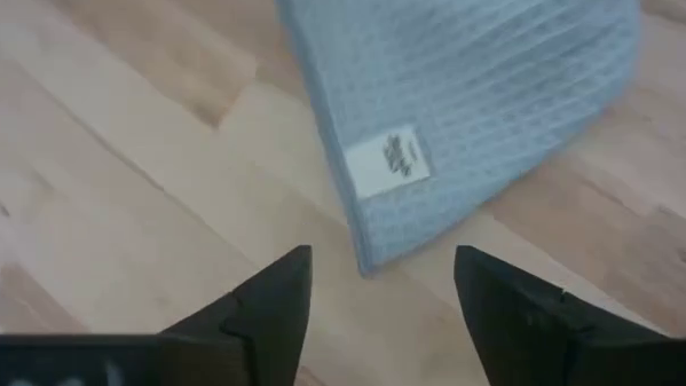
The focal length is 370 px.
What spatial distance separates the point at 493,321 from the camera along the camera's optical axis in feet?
0.272

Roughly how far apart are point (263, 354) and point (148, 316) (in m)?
0.173

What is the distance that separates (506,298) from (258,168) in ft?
0.482

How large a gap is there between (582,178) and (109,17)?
27.6cm

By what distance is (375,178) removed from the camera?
0.583ft

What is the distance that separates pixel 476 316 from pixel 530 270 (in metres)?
0.086

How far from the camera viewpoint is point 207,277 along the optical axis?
198 millimetres

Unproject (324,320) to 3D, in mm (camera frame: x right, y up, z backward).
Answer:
(-9, -62, -181)

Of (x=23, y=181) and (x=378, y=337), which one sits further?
(x=23, y=181)

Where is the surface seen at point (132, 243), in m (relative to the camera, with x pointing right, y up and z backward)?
(-0.119, -0.029, -0.211)

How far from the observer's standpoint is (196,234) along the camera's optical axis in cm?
20.2

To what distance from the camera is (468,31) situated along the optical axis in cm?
17.5

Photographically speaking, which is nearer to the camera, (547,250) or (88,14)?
(547,250)

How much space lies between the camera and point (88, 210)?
220 mm

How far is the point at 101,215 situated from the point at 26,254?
59 millimetres

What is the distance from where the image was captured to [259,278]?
0.081 metres

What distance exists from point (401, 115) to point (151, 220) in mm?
149

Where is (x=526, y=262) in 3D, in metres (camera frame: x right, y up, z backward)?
(0.081, -0.031, -0.162)

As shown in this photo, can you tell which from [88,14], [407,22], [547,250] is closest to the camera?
[547,250]

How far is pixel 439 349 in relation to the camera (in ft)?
0.550

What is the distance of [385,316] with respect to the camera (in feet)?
0.573

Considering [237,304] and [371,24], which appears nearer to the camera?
[237,304]

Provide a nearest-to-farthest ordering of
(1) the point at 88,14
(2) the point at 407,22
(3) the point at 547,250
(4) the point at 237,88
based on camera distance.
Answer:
(3) the point at 547,250
(2) the point at 407,22
(4) the point at 237,88
(1) the point at 88,14
